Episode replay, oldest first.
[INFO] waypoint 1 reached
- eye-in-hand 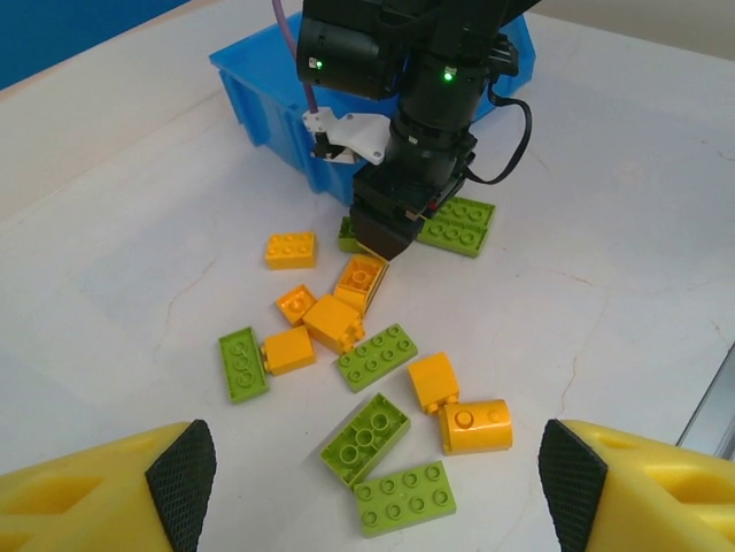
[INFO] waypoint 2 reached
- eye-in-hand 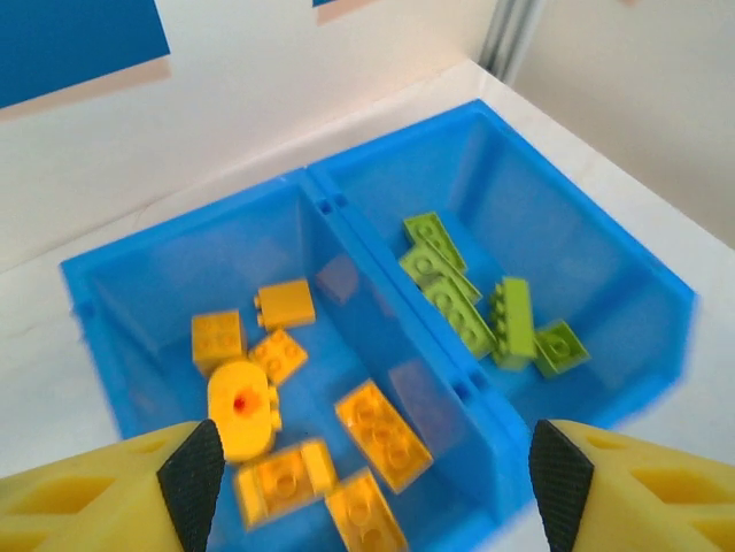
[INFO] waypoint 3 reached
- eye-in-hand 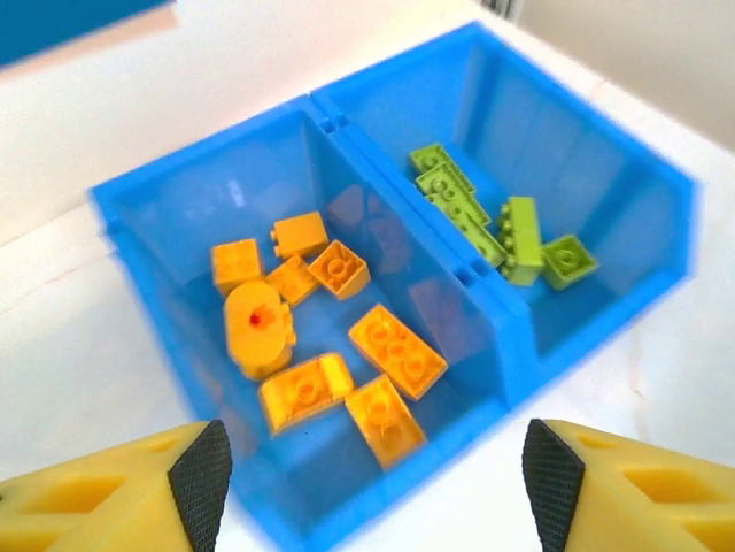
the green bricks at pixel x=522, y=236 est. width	2.9 centimetres.
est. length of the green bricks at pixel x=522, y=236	7.1 centimetres.
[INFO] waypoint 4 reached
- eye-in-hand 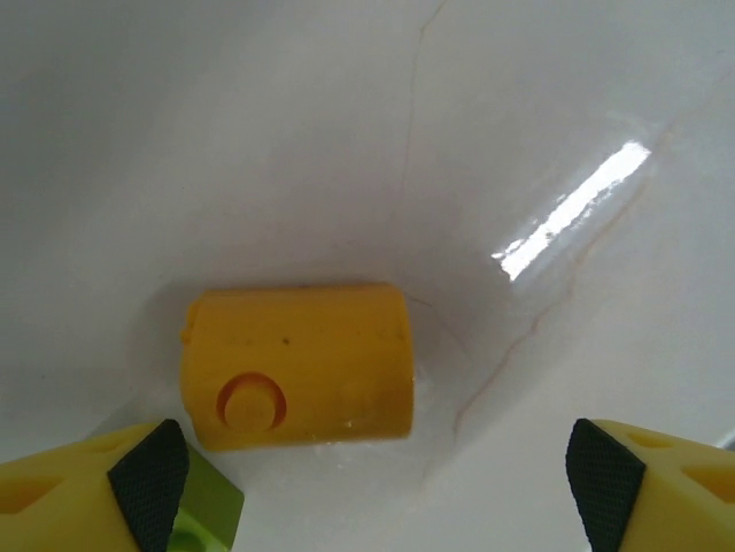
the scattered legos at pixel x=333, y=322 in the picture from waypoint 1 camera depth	37.5 centimetres.
